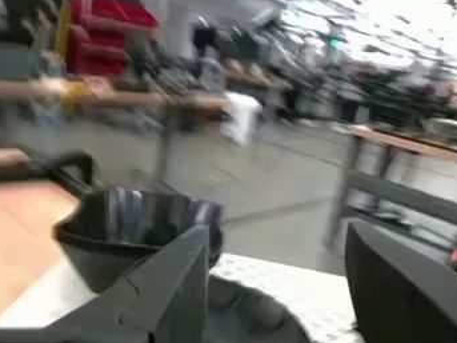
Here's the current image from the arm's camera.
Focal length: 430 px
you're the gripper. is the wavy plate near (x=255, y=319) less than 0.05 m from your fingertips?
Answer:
no
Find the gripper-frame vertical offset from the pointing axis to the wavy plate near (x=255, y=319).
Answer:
down 0.076 m
